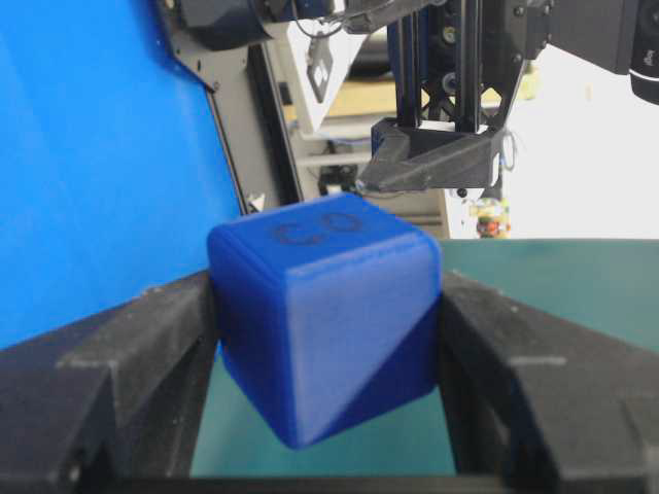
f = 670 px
The blue block sits 0.131 m from the camera.
The blue block is approximately 0.051 m in width.
